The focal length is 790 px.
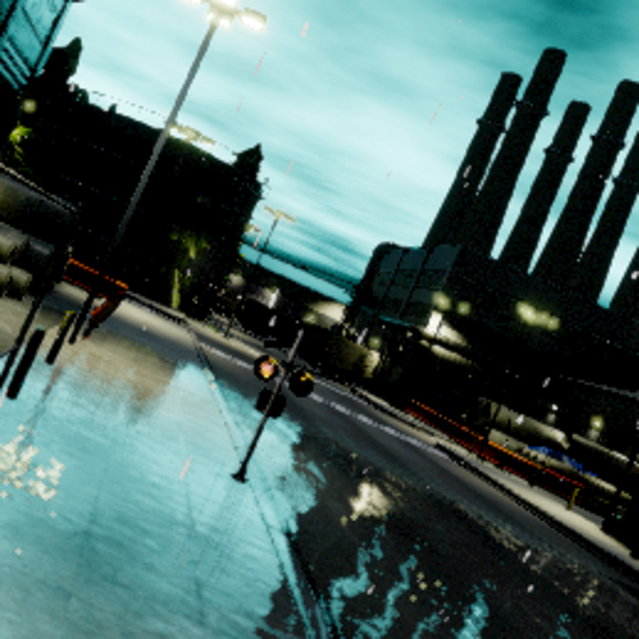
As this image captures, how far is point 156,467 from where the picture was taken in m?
12.3

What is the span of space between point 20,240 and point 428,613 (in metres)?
18.2

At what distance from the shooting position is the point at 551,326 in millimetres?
74405

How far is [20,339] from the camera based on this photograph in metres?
8.22

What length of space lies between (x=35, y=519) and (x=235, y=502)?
5.07 m

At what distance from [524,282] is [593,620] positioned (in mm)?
56097

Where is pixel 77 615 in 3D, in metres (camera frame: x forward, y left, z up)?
(6.51, 2.00, -2.38)

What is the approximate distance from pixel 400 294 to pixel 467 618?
69.6 meters

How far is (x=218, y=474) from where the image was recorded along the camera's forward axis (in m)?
13.9

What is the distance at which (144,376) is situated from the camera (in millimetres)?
20622

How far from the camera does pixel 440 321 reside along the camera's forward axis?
2767 inches

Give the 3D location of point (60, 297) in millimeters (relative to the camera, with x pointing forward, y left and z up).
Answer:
(31724, 10875, 935)

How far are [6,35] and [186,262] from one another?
101 feet

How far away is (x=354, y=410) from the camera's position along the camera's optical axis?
157 ft

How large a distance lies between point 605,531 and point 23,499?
36609 millimetres

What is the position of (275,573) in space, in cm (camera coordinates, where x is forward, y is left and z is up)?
(1027, 66, -304)

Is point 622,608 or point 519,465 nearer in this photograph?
point 622,608

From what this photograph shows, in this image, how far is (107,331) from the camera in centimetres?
2633

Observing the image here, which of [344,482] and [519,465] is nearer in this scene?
[344,482]

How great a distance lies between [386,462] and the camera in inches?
1182

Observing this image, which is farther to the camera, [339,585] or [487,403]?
[487,403]

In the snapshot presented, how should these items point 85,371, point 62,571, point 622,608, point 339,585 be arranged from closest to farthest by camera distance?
point 62,571 → point 339,585 → point 85,371 → point 622,608

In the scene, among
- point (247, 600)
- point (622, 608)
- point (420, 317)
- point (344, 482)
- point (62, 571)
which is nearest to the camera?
point (62, 571)
